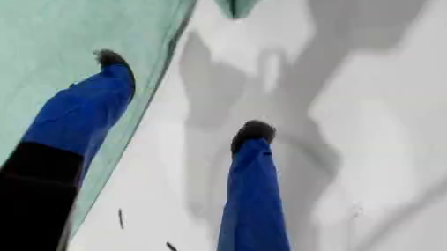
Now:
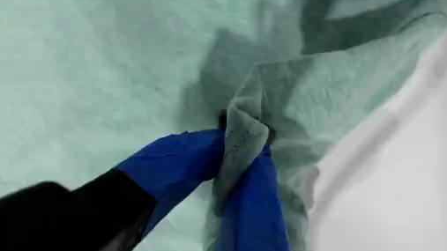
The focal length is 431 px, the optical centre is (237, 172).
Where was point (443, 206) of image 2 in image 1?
out of view
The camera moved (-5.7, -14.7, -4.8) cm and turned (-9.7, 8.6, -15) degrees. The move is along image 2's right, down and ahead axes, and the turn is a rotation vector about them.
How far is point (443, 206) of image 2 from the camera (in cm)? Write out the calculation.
In image 1: out of view, so can't triangulate
Depth by eye ≈ 21.3 cm
